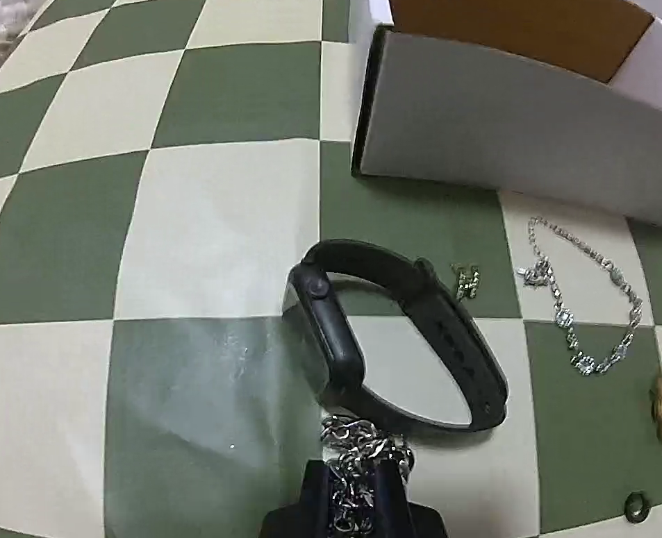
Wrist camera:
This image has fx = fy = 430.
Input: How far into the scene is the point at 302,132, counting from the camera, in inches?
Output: 7.1 in
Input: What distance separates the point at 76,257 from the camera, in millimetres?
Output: 150 mm
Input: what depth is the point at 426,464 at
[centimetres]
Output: 12.4 cm
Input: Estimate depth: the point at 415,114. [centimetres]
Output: 13.9 cm
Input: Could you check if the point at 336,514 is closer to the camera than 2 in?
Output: no
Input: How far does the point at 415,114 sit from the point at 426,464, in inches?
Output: 4.6 in
